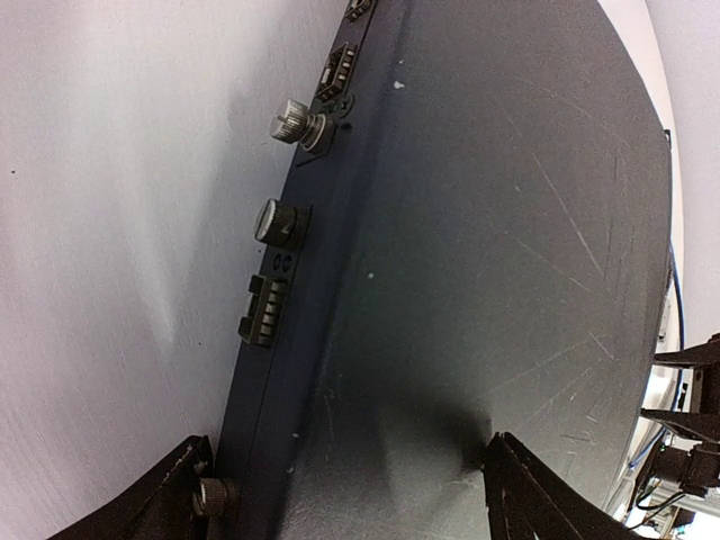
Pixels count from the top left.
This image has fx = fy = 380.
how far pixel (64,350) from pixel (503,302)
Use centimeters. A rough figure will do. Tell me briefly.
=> Around 11 centimeters.
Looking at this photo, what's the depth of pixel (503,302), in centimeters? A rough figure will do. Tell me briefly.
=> Around 9 centimeters.
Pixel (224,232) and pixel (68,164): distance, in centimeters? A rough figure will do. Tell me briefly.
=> About 4 centimeters apart.
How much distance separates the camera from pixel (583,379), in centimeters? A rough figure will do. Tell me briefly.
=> It's roughly 13 centimeters from the lens.
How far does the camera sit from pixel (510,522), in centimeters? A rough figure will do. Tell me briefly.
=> Around 8 centimeters.
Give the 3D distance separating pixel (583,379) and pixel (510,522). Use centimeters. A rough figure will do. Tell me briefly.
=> Best guess: 8 centimeters.
